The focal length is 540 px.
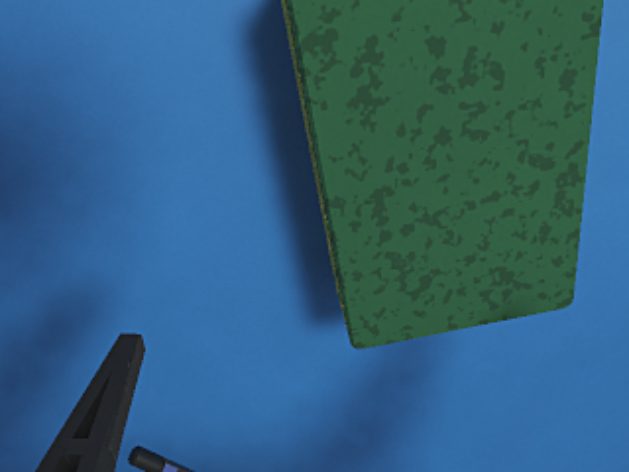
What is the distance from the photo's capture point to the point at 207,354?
193 millimetres

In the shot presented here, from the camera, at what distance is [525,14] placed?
0.117 meters

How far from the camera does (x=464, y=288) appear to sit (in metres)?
0.152

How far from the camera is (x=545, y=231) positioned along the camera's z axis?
14.5 centimetres

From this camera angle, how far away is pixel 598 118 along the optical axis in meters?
0.165

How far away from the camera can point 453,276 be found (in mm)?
149

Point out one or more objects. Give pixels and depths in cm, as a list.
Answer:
- sponge (453, 118): 12.7 cm

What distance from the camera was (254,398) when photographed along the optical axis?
20.6cm

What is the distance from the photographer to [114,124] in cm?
14.8
